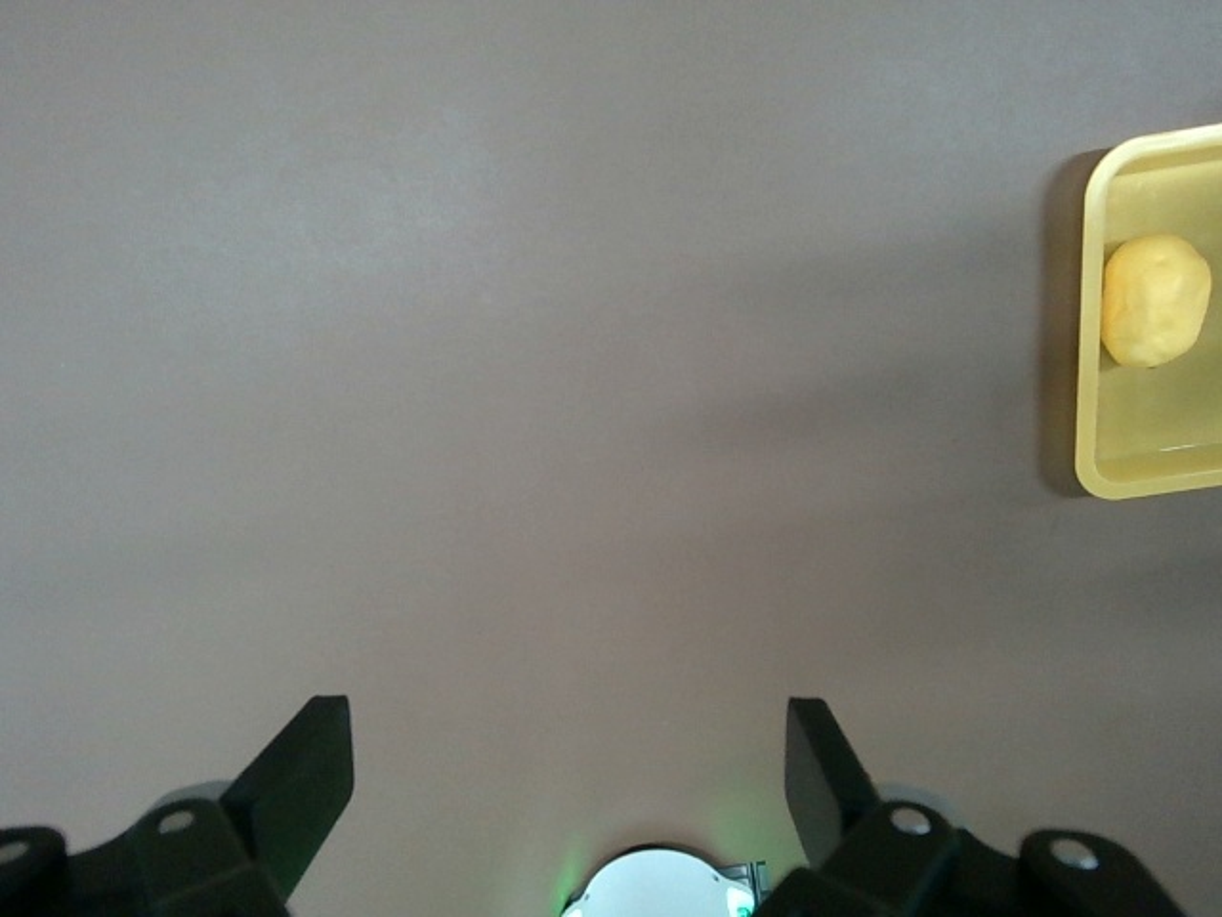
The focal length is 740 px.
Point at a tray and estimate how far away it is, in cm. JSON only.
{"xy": [1144, 449], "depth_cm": 58.0}
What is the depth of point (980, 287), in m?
0.545
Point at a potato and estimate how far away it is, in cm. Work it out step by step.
Location: (1156, 298)
Edge pixels: (1156, 235), (1156, 365)
Size in pixels = 365 − 235 = 130 px
True size ≈ 9.1 cm
Distance from the camera = focal length × true size / size in pixels = 740 × 9.1 / 130 = 51.8 cm
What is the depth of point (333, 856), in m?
0.702
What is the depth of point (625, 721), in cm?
65.4
